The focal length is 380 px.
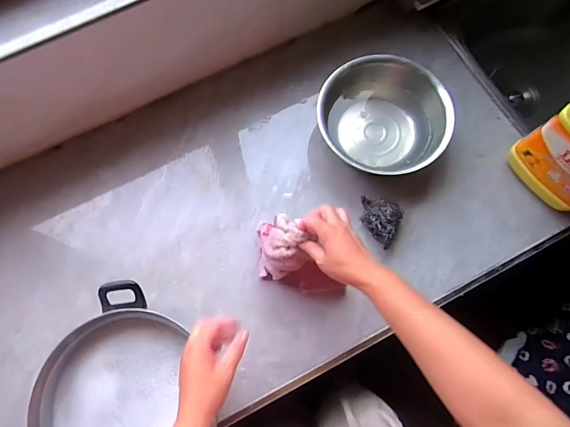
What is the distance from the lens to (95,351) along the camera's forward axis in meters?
0.586

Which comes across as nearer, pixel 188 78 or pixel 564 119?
pixel 564 119

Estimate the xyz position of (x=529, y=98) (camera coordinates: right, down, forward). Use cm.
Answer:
(62.2, -29.5, 101.8)

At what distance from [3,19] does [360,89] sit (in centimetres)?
59.1

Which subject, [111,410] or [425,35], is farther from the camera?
[425,35]

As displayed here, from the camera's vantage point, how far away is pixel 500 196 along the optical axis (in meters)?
0.710

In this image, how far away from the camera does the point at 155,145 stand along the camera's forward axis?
74.0cm

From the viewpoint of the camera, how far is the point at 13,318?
2.052 ft

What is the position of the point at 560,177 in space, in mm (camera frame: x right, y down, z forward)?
(447, -58, 652)

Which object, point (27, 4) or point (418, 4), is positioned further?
point (418, 4)

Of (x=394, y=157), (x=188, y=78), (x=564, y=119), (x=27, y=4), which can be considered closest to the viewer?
(x=27, y=4)

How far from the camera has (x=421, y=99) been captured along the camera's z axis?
28.16 inches

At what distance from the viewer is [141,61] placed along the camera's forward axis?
2.466ft

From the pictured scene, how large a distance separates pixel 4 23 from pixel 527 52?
1.339m

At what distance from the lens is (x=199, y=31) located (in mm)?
762

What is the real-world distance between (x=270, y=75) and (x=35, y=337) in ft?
2.209

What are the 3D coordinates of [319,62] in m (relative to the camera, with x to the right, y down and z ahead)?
(0.071, -0.318, 0.801)

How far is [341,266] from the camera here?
0.479 m

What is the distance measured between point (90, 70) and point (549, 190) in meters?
0.870

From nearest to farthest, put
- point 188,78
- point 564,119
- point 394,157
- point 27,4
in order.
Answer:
1. point 27,4
2. point 564,119
3. point 394,157
4. point 188,78

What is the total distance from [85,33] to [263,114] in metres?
0.368

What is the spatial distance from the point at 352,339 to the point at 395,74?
48.3 cm

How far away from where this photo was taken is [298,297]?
653mm
